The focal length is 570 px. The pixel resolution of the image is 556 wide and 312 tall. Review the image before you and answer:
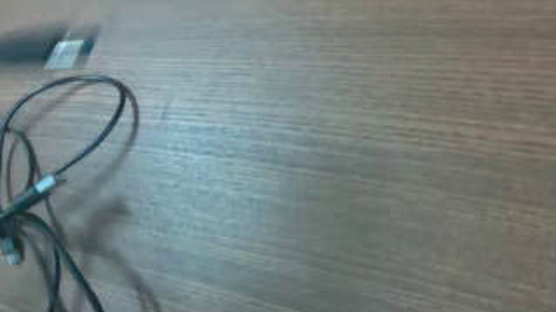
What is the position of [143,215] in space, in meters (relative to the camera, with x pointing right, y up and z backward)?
(-0.072, -0.032, -0.305)

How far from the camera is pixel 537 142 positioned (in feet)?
0.74

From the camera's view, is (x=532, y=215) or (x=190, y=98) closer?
(x=532, y=215)

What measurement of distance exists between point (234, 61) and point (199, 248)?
10.1cm

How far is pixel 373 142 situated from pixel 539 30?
3.28 inches

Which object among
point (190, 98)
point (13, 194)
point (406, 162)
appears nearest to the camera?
point (406, 162)

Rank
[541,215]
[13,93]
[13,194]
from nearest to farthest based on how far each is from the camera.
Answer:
[541,215]
[13,194]
[13,93]

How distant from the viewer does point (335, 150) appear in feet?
0.87

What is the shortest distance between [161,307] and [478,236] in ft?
0.52

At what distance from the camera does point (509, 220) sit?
0.730 feet

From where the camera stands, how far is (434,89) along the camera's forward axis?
0.25m

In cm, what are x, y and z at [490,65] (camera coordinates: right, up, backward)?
(9.1, 3.9, -24.3)

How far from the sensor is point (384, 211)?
0.25m

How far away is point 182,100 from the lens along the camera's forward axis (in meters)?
0.32

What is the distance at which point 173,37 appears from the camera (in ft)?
1.09

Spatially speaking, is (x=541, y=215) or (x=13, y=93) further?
(x=13, y=93)

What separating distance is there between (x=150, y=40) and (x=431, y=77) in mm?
172

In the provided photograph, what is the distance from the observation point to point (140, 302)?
0.954 feet

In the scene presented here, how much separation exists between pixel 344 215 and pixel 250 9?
129 mm

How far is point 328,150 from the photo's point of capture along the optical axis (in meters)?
0.27

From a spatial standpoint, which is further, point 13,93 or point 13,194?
point 13,93

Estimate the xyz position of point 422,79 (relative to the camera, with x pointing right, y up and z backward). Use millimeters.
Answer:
(65, 34, -255)

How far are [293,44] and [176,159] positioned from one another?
87mm
